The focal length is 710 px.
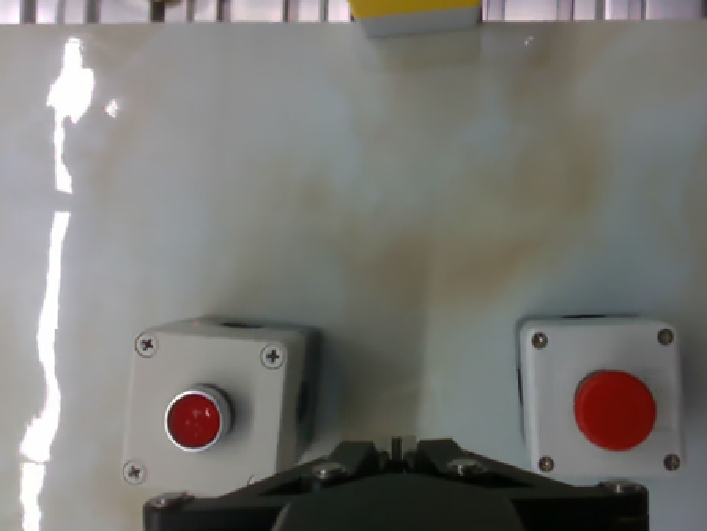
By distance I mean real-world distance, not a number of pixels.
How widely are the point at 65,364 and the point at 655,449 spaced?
333mm

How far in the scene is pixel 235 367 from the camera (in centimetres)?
34.0

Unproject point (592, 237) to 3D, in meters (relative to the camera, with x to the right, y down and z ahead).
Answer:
(0.136, -0.016, 0.394)

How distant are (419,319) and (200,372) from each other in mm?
130

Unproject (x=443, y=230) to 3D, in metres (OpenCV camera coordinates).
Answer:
(0.052, -0.020, 0.407)

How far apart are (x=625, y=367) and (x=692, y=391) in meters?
0.089

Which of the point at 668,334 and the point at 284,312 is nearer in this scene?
the point at 668,334

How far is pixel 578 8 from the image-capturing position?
39.7 cm

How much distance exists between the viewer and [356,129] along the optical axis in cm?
41.4

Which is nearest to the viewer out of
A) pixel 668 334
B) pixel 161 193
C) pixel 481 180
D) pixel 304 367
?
pixel 668 334

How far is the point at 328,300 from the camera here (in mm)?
417

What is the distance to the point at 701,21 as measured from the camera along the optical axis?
0.385m

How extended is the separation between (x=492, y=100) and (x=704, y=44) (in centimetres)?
12.2

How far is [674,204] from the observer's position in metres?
0.387

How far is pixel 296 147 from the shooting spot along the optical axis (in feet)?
1.376

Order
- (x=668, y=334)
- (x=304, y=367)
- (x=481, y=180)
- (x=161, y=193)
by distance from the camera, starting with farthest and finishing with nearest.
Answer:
(x=161, y=193) → (x=481, y=180) → (x=304, y=367) → (x=668, y=334)

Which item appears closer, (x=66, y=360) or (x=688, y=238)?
(x=688, y=238)

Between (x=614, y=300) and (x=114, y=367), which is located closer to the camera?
(x=614, y=300)

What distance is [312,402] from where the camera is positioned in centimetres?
40.7

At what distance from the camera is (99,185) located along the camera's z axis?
437 mm

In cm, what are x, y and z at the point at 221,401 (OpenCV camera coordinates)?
(-6.0, 6.2, 33.1)

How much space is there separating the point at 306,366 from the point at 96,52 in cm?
22.8

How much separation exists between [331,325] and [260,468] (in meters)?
0.104
